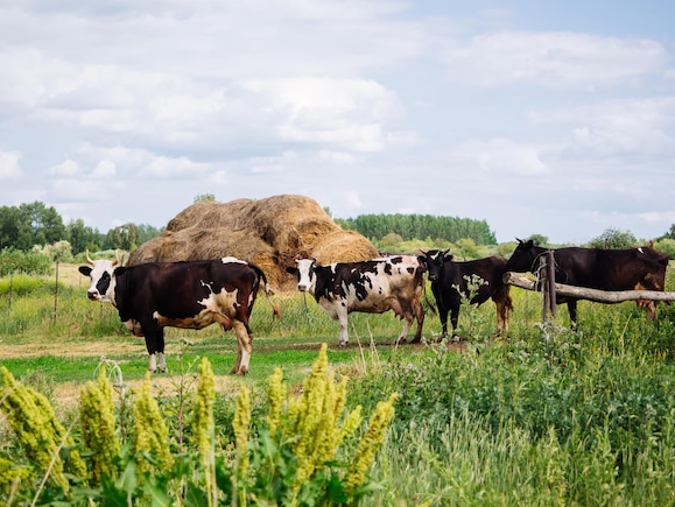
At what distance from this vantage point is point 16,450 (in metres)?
6.43

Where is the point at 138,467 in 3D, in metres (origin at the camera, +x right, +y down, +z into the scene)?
(-0.87, 0.93, 4.00)

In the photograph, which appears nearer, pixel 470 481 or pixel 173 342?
pixel 470 481

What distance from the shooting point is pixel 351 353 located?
16.0 meters

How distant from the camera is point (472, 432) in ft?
21.8

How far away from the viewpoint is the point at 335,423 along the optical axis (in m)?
3.89

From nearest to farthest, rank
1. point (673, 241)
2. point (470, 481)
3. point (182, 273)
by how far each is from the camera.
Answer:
point (470, 481)
point (182, 273)
point (673, 241)

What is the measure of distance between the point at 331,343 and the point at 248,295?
4574mm

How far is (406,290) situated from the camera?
18576 millimetres

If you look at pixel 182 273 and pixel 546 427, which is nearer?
pixel 546 427

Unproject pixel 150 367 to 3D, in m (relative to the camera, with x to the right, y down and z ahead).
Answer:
(-2.90, 1.78, 14.29)

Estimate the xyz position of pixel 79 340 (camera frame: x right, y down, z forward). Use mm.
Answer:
(-5822, 1976, 20731)

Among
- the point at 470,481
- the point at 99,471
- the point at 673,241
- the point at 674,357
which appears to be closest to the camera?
the point at 99,471

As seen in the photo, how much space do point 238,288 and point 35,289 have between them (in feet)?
56.9

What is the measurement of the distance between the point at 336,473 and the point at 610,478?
7.03 ft

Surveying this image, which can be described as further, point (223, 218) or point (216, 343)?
point (223, 218)

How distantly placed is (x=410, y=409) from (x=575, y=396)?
1.54m

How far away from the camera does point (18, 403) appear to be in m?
3.99

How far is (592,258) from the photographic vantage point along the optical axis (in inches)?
722

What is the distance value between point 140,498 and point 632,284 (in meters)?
15.5

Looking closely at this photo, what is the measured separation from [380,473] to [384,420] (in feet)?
7.01

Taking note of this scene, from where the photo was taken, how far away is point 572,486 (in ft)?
20.2

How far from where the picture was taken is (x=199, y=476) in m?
4.76
